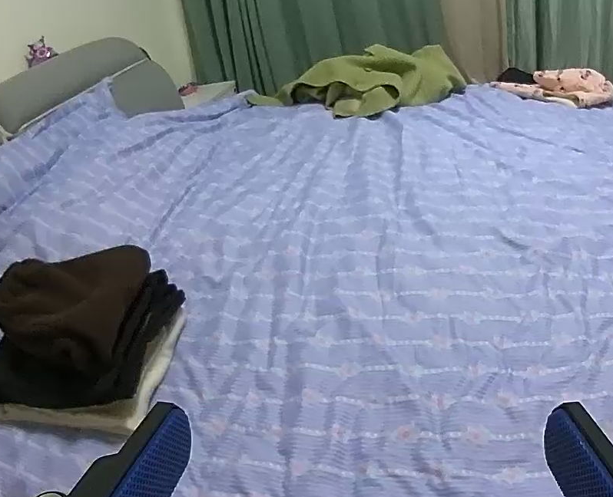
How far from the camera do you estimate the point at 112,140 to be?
4.162 feet

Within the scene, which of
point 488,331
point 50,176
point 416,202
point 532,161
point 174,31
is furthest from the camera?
point 174,31

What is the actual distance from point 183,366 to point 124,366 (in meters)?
0.116

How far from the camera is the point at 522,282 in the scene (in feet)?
2.316

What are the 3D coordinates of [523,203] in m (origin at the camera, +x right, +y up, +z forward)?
(0.439, 0.095, 0.890)

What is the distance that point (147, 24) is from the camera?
7.665 feet

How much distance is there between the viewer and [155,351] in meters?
0.706

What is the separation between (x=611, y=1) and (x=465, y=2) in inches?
31.69

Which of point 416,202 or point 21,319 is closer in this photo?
point 21,319

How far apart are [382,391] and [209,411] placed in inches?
9.60

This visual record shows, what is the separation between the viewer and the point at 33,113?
4.349 feet

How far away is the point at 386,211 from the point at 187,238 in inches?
16.59

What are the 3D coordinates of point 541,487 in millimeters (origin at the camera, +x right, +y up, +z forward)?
(254, -267, 428)

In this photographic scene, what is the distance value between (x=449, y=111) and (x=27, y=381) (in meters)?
1.331

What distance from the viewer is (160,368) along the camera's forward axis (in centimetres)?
69.7

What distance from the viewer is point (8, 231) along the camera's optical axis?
99.8 centimetres

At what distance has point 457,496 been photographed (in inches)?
17.76

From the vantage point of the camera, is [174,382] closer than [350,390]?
No

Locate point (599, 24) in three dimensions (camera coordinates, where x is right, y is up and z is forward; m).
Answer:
(1.477, 1.206, 1.913)

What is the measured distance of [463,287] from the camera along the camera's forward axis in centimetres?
72.4

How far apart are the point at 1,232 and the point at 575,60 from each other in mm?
2604

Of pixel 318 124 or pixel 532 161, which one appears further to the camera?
pixel 318 124

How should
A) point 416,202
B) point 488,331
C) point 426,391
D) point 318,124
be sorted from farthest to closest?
point 318,124, point 416,202, point 488,331, point 426,391
